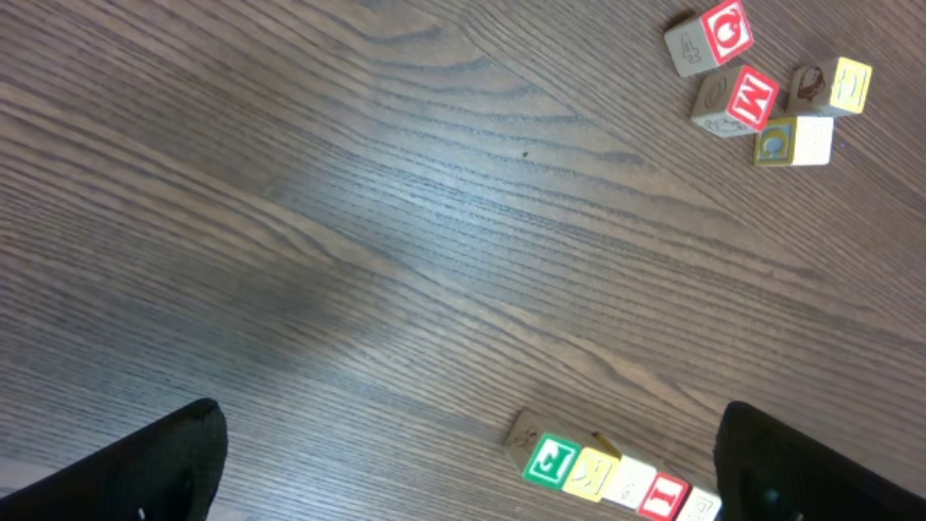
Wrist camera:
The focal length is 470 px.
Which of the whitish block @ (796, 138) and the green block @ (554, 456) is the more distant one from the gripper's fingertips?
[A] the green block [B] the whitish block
[B]
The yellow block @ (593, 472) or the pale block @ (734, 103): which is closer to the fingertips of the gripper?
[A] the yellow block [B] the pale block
[A]
